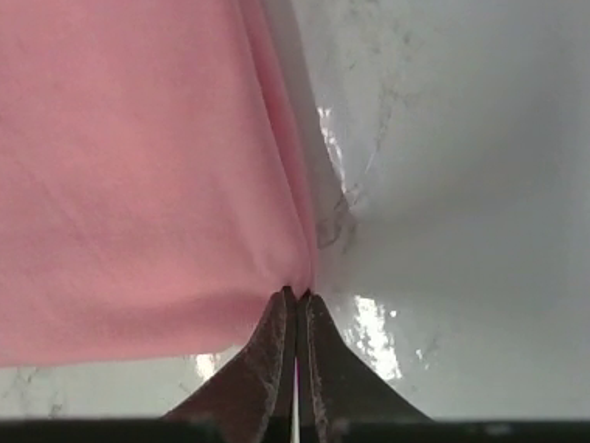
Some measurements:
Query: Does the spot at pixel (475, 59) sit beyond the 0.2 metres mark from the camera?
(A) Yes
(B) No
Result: B
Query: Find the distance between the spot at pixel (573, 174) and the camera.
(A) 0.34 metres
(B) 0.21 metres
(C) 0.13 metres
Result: C
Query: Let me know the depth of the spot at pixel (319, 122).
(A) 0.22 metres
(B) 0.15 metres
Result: B
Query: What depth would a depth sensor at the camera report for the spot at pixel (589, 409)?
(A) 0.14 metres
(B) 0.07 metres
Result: A
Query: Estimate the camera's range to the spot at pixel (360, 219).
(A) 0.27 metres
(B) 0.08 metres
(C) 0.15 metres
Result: C
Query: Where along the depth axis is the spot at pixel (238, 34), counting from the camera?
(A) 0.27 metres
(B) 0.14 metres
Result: B
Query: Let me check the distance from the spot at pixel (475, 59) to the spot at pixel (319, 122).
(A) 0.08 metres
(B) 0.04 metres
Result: B
